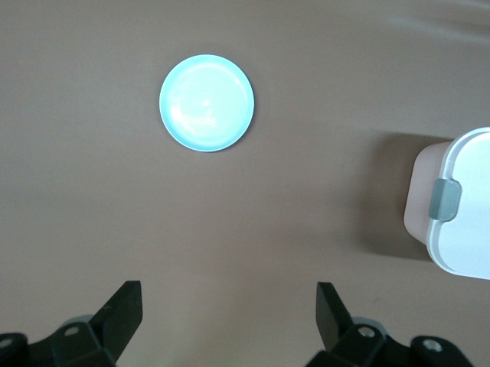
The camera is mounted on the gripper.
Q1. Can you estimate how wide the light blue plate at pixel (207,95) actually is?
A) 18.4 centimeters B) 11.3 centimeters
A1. A

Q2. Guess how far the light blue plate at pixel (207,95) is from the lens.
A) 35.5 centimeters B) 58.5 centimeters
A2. B

